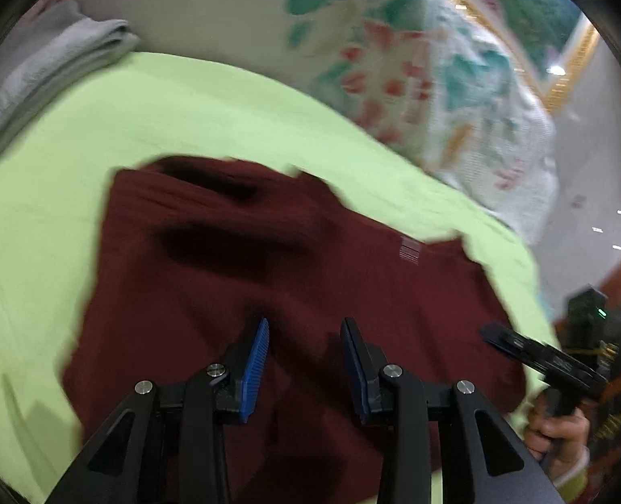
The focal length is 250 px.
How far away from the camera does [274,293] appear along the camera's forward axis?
14.2 cm

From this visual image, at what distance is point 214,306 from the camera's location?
124mm

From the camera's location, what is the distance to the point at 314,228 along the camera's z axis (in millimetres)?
164

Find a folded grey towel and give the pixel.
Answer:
(59,53)

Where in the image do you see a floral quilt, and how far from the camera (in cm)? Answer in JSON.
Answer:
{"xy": [429, 69], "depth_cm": 29.6}

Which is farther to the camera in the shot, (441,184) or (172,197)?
(441,184)

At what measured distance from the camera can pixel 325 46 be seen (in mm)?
273

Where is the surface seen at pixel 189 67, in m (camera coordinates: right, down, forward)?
(-0.161, -0.253, 0.241)

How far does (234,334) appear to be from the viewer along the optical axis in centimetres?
11.9

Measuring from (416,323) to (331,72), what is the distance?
0.36 metres

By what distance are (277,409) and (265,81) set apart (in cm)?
37.7

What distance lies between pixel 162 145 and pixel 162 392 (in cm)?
19.5

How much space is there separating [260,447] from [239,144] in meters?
0.24

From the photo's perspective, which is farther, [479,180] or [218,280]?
[479,180]

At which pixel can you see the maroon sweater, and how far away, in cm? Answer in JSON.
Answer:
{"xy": [268, 271], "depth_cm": 14.8}

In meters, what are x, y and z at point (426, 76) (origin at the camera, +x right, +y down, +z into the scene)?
(0.192, -0.291, 0.305)

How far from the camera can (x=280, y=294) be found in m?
0.14

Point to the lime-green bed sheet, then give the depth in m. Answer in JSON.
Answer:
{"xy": [188, 109], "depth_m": 0.208}

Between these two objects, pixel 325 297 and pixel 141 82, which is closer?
pixel 325 297

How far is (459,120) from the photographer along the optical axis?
383 mm

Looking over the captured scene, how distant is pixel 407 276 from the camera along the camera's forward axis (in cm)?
21.7
